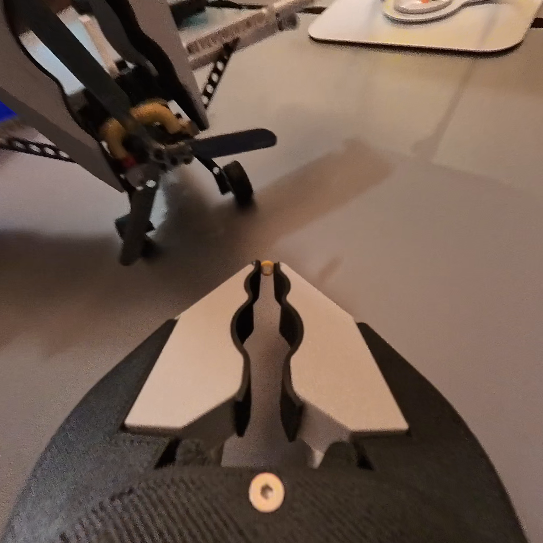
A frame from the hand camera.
Q1. Q: distance between the plane seen at x=162, y=146 and the grey table seen at x=448, y=206?
Options: 30.3 cm | 11.9 cm | 19.0 cm
A1. 19.0 cm

Q2. distance camera the grey table seen at x=448, y=206
Options: 21.0 cm | 39.9 cm
A2. 21.0 cm

Q3. How far is the plane seen at x=162, y=146 from where the picture was taken?
Options: 32.9 cm | 69.3 cm | 7.4 cm | 15.6 cm
A3. 15.6 cm

Q4. Depth to the white tray seen at x=410, y=26, please.
Options: 8.7 cm | 13.8 cm | 34.2 cm | 21.7 cm
A4. 34.2 cm

